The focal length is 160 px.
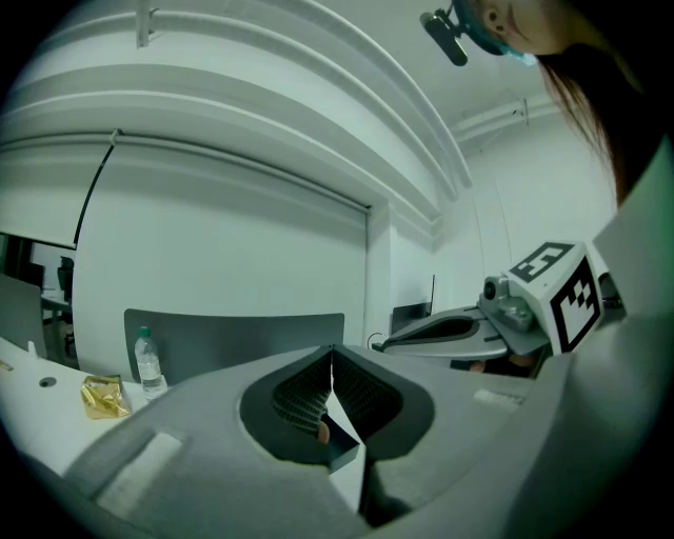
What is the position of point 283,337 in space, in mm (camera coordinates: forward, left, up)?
(536, 189, -253)

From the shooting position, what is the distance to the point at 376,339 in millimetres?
1071

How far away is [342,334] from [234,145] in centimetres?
110.9

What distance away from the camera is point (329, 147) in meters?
0.864

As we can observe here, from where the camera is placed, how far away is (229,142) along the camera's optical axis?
1.969ft

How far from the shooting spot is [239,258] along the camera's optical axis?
0.704m

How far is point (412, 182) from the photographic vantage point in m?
1.284

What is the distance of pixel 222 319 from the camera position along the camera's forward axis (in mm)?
417

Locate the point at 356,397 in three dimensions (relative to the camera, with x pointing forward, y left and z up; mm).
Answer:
(76, -12, -74)

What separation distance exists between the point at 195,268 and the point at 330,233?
0.795m

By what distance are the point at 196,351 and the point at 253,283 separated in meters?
0.419

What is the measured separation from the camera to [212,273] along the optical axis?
62.2 cm

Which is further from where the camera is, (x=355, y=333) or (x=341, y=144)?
(x=355, y=333)

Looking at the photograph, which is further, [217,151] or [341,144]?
[341,144]

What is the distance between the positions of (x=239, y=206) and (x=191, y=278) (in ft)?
1.373

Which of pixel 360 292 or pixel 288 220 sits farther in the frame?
pixel 360 292

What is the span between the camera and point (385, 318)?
1.054 metres
